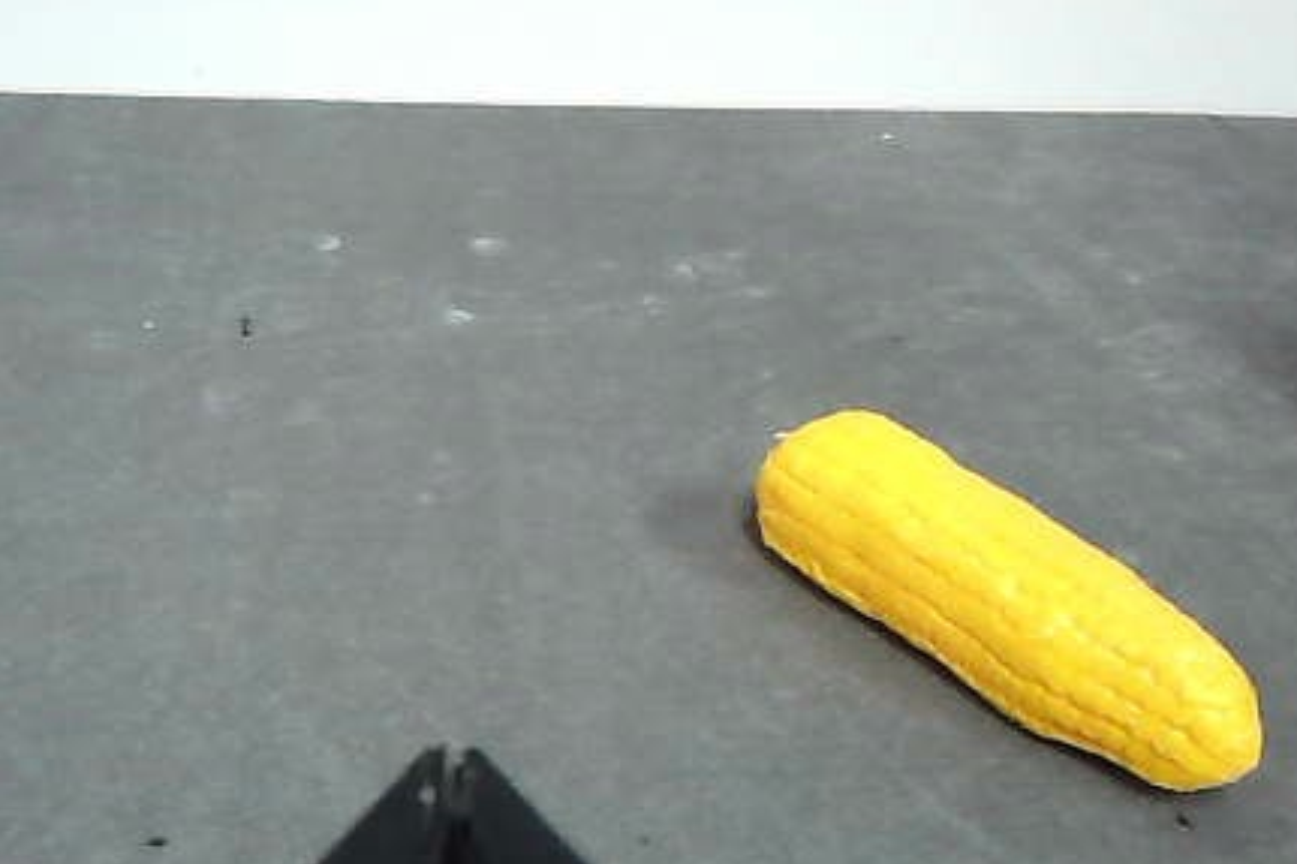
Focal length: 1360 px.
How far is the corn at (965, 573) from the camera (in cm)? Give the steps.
Actual size ≈ 13.0 cm
Edge pixels: (777, 448), (1253, 765)
Size in the image = √((1253 - 777)² + (765 - 448)²) = 572 px
Distance from the camera = focal length × actual size / size in the image = 1360 × 13.0 / 572 = 30.9 cm
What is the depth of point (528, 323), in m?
0.495
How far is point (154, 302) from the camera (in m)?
0.500
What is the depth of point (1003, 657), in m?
0.311
